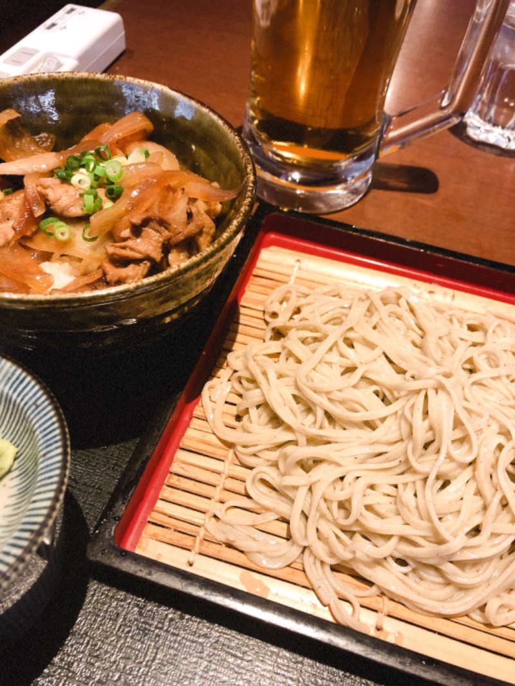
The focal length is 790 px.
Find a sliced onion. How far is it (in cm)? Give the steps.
Position in the image: (127, 128)
Edges: (100, 139), (150, 120)
Size in the image = √((150 - 100)² + (139 - 120)²) = 53 px
Physical size ≈ 3.0 cm
Distance from the camera = focal length · physical size / size in the image = 790 · 3.0 / 53 = 44.7 cm
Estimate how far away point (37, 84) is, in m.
0.444
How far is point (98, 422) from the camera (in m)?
0.412
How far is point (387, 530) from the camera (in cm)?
39.0
